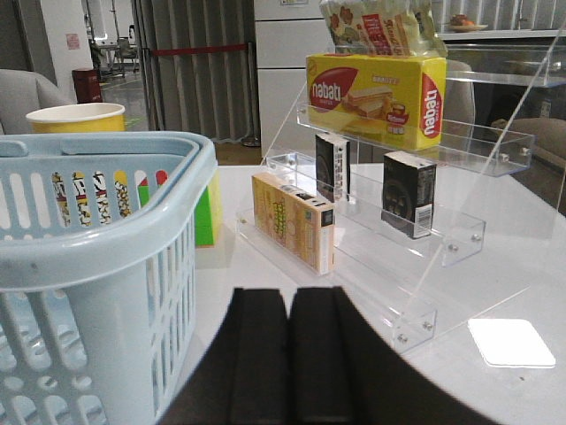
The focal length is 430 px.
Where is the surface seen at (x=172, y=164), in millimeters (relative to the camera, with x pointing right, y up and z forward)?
(-95, 34, 386)

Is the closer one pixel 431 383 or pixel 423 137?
pixel 431 383

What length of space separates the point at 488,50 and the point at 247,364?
456 millimetres

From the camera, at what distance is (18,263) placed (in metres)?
0.186

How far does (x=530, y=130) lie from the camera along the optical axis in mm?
385

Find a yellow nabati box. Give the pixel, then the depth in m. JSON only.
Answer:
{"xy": [376, 93], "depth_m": 0.478}

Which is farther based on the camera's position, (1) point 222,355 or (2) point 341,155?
(2) point 341,155

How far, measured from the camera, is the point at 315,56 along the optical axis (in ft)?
1.817

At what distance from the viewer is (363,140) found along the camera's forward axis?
51.4cm

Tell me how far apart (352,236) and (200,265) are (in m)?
0.206

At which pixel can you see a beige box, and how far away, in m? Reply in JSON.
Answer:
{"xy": [292, 220], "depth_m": 0.516}

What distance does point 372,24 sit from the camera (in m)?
0.498

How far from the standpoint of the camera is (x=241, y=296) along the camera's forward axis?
0.108 m

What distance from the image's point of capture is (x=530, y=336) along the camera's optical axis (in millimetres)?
400

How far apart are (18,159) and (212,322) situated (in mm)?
234

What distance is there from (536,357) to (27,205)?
0.470 meters

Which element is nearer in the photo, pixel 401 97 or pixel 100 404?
pixel 100 404

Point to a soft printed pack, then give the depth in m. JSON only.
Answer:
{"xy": [380, 27], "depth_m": 0.492}

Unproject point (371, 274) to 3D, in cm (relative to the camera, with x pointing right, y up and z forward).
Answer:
(10.6, -8.4, 50.5)

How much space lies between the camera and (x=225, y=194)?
76.2 cm
